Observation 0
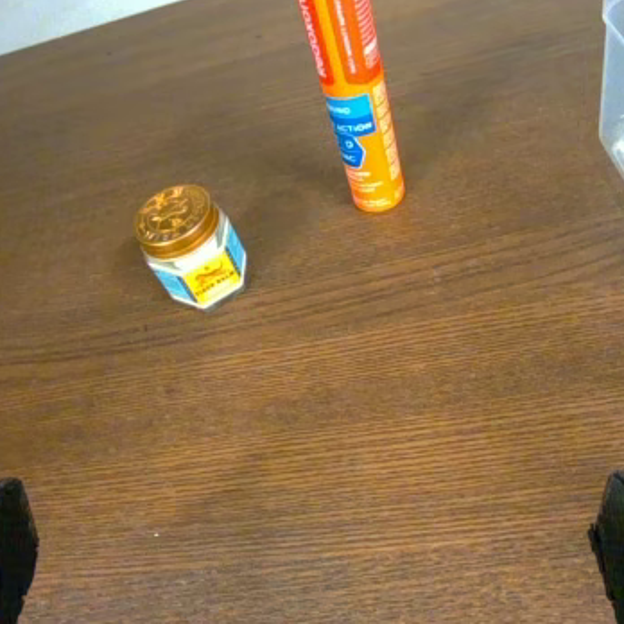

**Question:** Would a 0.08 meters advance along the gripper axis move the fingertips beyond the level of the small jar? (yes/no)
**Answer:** No.

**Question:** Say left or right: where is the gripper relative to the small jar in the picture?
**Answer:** Right.

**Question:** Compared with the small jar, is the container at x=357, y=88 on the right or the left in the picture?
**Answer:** Right.

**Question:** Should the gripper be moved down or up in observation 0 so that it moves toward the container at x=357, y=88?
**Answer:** Up.

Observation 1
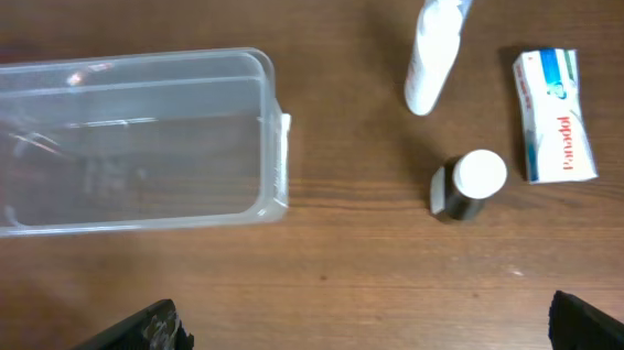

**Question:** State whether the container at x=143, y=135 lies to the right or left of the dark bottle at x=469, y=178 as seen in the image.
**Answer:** Left.

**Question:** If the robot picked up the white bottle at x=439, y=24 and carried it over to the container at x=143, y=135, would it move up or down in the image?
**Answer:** Down.

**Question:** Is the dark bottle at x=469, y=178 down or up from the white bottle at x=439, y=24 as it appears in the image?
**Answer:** Down.

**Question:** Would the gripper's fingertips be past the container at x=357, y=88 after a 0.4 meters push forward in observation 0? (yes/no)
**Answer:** Yes.

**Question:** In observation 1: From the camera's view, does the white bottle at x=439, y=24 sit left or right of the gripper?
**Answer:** Right.

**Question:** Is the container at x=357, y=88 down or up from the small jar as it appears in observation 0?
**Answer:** Up.

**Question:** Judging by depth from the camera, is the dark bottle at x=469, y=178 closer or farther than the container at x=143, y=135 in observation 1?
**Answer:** Closer.

